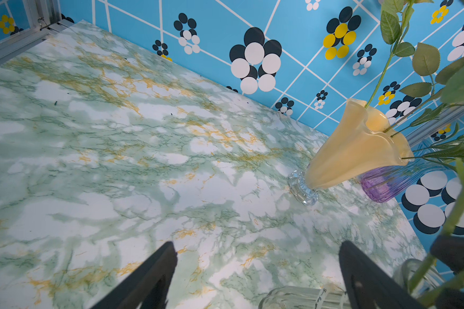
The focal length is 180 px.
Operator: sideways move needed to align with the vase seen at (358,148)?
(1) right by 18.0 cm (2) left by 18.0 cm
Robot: 1
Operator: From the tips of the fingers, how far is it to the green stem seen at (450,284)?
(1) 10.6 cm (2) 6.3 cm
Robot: 1
